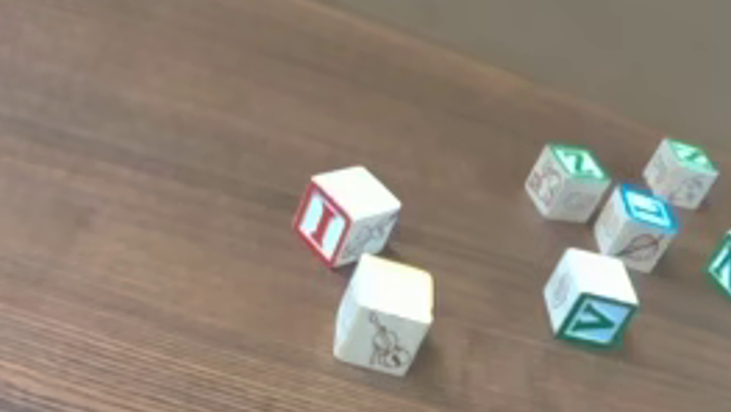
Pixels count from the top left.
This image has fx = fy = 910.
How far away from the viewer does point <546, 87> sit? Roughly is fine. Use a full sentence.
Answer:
The depth of point <546, 87> is 63cm.
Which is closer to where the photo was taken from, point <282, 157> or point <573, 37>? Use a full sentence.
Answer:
Between point <282, 157> and point <573, 37>, the one more in the foreground is point <282, 157>.
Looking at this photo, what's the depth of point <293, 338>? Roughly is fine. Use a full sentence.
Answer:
Along the camera's viewing axis, point <293, 338> is 36cm out.
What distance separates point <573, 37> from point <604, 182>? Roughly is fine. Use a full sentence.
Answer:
Going straight from point <573, 37> to point <604, 182> covers 17cm.
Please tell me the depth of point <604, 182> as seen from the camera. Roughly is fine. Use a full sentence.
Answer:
In this image, the depth of point <604, 182> is roughly 48cm.
